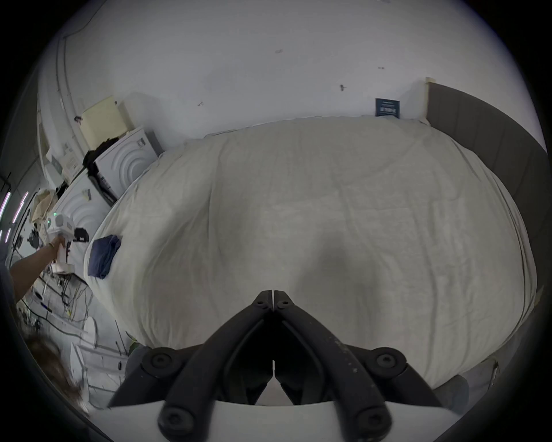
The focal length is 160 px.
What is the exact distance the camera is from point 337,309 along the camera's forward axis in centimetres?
19.6

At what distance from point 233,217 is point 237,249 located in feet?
0.277

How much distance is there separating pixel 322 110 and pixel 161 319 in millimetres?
1202

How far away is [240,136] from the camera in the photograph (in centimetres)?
76.3

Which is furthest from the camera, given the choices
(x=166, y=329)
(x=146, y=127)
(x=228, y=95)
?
(x=146, y=127)

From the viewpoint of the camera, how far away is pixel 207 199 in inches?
16.46

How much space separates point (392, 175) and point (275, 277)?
369 mm

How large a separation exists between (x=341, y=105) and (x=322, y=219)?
0.936m

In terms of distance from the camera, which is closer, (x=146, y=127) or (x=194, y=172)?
(x=194, y=172)

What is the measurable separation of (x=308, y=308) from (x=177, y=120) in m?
1.524

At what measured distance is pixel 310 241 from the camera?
0.902 feet

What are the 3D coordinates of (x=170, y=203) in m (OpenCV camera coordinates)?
(-0.345, -0.060, 0.461)

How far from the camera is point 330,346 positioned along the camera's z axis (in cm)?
5.1

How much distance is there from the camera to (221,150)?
2.192 feet

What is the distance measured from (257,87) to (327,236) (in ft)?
3.416

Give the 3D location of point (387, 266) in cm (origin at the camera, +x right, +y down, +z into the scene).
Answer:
(17.6, 7.1, 21.3)

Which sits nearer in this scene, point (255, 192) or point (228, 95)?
point (255, 192)

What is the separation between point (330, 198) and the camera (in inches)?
12.96

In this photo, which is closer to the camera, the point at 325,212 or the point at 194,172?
the point at 325,212

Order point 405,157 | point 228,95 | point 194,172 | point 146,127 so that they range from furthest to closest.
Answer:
point 146,127 > point 228,95 > point 194,172 > point 405,157

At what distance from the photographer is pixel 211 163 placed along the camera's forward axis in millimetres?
589

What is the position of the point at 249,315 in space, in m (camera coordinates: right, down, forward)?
(-0.014, 0.050, 0.077)

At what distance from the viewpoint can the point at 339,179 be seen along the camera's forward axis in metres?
0.362
